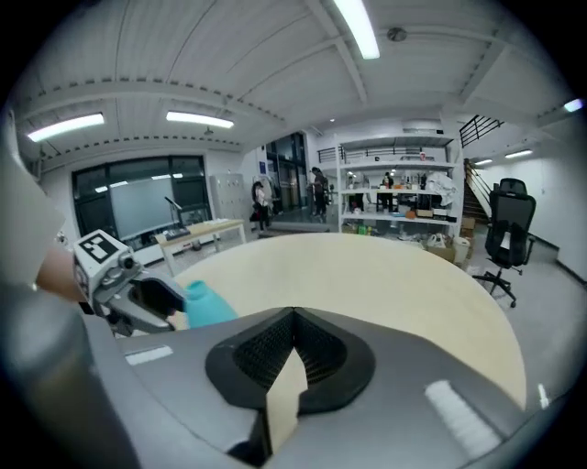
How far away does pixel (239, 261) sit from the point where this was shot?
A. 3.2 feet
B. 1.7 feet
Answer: B.
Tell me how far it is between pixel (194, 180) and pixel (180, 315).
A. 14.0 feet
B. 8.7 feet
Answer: A.
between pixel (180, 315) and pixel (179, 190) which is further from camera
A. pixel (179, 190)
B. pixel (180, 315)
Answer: A.
